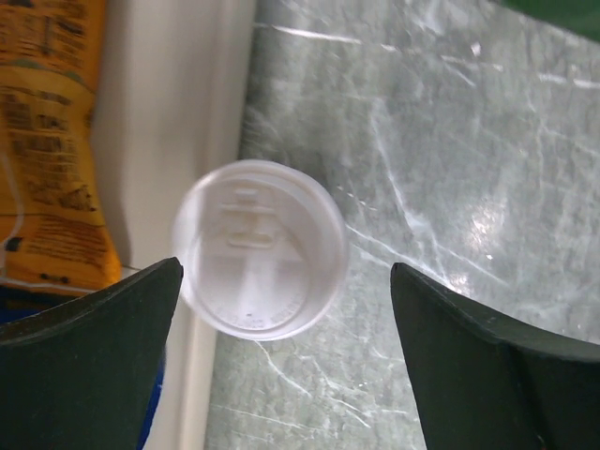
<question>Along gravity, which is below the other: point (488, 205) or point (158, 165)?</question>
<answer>Point (488, 205).</answer>
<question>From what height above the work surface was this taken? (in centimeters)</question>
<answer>Approx. 27.6 cm.</answer>
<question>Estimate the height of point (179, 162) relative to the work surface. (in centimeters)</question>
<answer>Approx. 2.7 cm.</answer>
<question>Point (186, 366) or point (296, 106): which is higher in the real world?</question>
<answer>Point (186, 366).</answer>
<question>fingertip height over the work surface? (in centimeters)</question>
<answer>Approx. 13.7 cm.</answer>
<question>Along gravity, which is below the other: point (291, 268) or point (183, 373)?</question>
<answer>Point (183, 373).</answer>
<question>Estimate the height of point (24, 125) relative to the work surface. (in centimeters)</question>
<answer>Approx. 7.8 cm.</answer>
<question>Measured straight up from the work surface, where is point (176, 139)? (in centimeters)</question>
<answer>Approx. 2.7 cm.</answer>
